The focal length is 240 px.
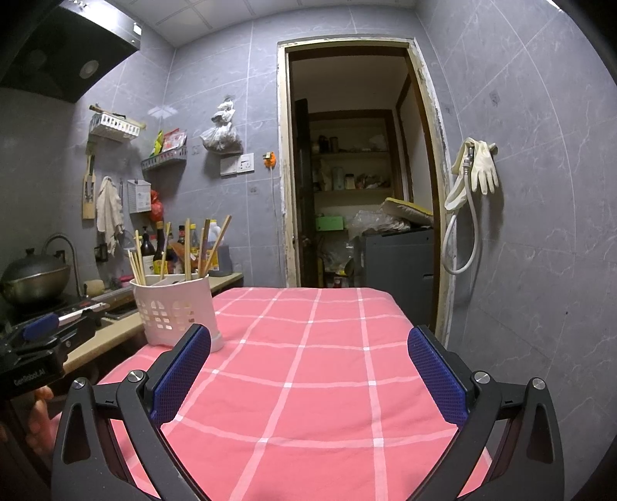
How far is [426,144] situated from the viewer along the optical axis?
0.981 m

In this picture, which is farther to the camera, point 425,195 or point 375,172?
point 375,172

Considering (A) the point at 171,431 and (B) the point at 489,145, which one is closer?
(A) the point at 171,431

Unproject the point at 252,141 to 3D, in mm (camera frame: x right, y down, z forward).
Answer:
(-253, -540, 991)

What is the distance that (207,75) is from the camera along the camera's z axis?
97.3 cm

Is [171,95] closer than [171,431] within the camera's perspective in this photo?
No

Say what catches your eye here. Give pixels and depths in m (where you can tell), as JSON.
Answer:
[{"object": "tiled wall", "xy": [540, 231]}, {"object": "doorway", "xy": [355, 173], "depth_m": 2.196}, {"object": "cloth", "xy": [308, 385], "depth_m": 0.272}, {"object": "grey cabinet", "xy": [397, 258], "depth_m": 1.316}]

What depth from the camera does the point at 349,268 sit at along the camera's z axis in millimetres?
1961

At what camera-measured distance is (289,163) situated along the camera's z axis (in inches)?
39.46

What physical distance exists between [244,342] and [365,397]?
241 mm

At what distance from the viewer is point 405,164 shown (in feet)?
6.274

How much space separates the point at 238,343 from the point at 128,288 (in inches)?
30.58

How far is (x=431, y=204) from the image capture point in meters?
1.445

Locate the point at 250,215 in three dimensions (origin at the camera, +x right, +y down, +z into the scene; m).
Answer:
(-0.253, -0.188, 1.038)

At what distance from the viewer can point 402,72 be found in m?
1.337

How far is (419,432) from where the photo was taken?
6.23 inches

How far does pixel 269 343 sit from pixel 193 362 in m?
0.322

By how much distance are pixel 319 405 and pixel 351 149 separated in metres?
2.316
